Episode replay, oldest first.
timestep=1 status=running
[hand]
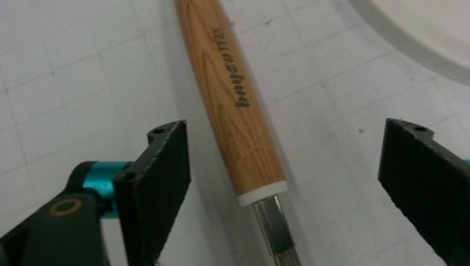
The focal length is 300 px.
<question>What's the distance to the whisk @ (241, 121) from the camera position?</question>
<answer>11 cm.</answer>
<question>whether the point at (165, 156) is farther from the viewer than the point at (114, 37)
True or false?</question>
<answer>False.</answer>
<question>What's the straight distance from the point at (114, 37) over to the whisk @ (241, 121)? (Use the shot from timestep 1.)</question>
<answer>8 cm.</answer>
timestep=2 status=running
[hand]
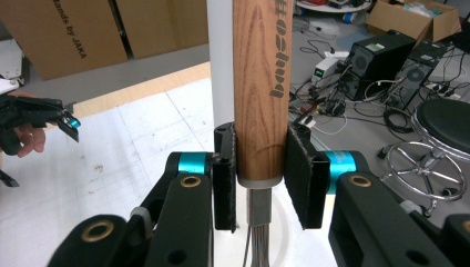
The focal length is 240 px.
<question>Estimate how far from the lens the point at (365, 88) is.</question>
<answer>164 cm.</answer>
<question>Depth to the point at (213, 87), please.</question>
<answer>19 cm.</answer>
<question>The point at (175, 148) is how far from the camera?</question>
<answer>52 cm.</answer>
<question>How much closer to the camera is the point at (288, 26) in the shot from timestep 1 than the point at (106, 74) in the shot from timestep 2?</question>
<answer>176 cm.</answer>
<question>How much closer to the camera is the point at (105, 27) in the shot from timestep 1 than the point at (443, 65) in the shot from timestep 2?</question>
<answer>188 cm.</answer>
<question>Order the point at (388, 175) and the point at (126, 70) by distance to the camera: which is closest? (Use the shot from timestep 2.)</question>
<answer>The point at (388, 175).</answer>
